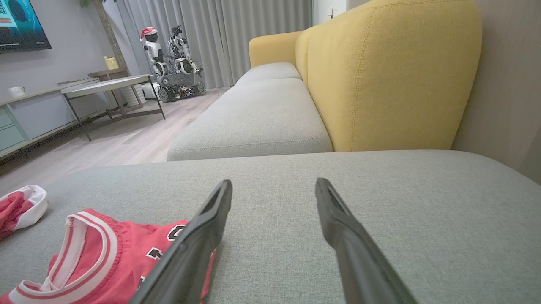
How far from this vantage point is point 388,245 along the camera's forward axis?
243mm

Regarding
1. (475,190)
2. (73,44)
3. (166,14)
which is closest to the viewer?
(475,190)

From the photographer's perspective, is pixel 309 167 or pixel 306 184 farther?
pixel 309 167

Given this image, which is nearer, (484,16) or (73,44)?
(484,16)

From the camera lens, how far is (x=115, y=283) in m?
0.207

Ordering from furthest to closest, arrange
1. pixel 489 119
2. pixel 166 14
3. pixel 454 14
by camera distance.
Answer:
1. pixel 166 14
2. pixel 489 119
3. pixel 454 14

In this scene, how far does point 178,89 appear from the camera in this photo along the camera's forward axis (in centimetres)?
313.3

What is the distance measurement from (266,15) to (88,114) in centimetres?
278.9

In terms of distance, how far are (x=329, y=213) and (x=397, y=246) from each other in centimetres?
21.3

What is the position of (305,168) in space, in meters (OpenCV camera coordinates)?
(0.069, -0.001, 0.410)

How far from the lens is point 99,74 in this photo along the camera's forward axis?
2.425 meters

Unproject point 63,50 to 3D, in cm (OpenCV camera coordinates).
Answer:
(-243.1, -140.1, 229.8)

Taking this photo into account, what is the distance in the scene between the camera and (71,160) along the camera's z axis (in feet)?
5.316

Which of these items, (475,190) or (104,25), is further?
(104,25)

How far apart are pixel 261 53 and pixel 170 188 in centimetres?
274.6

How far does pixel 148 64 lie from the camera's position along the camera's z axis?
3.563 meters

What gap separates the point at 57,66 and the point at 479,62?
139.11 inches

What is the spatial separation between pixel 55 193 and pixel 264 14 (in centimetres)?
365.1

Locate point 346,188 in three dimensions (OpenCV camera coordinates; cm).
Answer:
(12.3, 3.2, 33.8)

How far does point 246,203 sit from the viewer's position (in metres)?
0.332

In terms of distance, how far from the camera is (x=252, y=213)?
310mm

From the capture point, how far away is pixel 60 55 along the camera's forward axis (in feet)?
7.419

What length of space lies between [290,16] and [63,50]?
9.870ft
